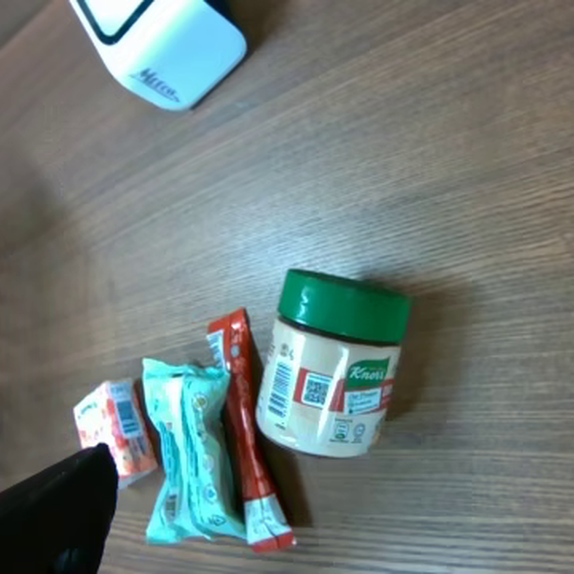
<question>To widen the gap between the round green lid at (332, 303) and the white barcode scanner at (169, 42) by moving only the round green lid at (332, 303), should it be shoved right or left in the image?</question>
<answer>Right.</answer>
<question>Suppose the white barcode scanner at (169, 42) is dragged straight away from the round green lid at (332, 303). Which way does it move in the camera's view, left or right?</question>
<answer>Left.</answer>
